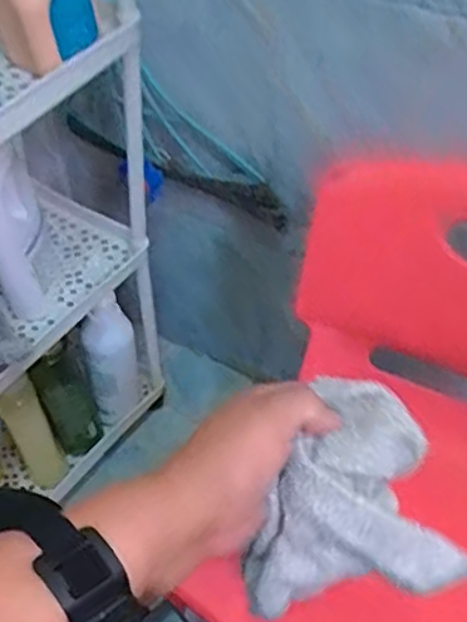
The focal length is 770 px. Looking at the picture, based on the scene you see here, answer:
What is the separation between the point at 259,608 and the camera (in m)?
0.458

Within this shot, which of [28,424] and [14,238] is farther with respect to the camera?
[28,424]

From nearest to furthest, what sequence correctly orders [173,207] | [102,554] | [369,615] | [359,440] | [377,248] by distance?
[102,554] → [359,440] → [369,615] → [377,248] → [173,207]

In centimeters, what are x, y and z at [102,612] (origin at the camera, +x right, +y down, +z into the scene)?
(-6.3, 14.6, 35.3)

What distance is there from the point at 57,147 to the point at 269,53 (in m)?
0.326

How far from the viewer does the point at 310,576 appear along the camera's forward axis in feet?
1.459

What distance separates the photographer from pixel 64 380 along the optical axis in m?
0.900

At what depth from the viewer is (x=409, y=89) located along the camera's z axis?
717 millimetres

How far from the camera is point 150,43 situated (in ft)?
2.682

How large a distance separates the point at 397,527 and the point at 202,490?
0.112 metres

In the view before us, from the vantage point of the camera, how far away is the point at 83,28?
0.645 meters

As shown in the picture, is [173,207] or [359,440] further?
[173,207]

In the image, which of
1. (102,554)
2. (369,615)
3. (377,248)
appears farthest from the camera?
(377,248)

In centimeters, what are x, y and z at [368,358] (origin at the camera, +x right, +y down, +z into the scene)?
(12.1, 4.5, 71.4)

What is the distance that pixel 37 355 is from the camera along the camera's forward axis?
0.748 m

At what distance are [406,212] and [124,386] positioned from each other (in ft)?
1.569

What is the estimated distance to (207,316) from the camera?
1.031m

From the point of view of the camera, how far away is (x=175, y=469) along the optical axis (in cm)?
39.1

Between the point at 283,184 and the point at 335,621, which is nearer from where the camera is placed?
the point at 335,621

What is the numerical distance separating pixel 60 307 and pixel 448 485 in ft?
1.423

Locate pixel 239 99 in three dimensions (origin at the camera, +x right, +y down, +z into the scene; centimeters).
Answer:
(0.3, -21.0, 82.9)

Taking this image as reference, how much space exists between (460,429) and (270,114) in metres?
0.363

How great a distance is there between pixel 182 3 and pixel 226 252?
299 mm
